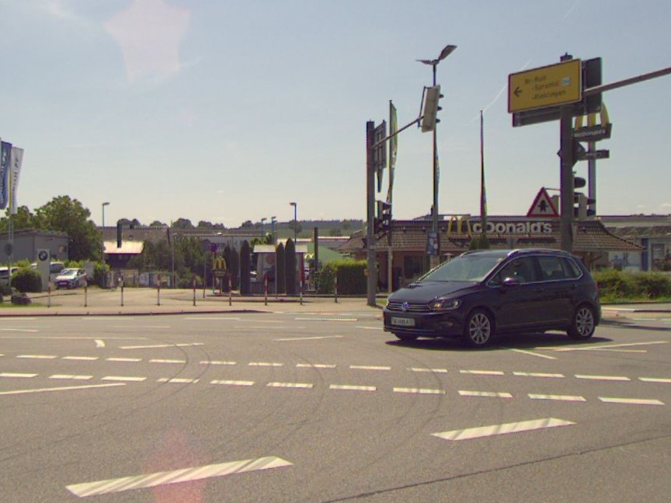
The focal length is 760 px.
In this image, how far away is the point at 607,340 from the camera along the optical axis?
13138mm

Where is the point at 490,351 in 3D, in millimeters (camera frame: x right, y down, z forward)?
(2150, 1372, 11610)

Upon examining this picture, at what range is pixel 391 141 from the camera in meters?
39.5

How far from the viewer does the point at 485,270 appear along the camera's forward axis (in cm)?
1552

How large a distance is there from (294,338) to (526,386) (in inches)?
198

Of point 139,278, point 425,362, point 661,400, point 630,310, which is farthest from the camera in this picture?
point 139,278

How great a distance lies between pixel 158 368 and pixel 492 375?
382cm

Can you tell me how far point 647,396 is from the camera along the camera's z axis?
805cm

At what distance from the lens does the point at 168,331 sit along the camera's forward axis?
13978 millimetres

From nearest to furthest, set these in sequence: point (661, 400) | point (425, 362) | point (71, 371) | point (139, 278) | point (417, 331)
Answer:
point (661, 400)
point (71, 371)
point (425, 362)
point (417, 331)
point (139, 278)

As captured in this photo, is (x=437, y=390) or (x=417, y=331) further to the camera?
(x=417, y=331)

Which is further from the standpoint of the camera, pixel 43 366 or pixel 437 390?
pixel 43 366

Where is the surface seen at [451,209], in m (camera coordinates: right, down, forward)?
(6.95, -2.47, 49.71)

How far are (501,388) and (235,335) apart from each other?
5.90m

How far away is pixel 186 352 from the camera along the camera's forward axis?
10.9 meters

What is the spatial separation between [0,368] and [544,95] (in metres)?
15.7

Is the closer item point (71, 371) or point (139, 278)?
point (71, 371)

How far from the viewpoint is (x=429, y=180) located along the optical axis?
28.7 metres

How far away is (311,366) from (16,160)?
121 ft

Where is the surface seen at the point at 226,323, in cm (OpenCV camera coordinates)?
(-234, 147, 1623)

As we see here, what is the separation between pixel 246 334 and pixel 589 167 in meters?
56.8

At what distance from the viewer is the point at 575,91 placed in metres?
19.6

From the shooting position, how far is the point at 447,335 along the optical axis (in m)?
13.6
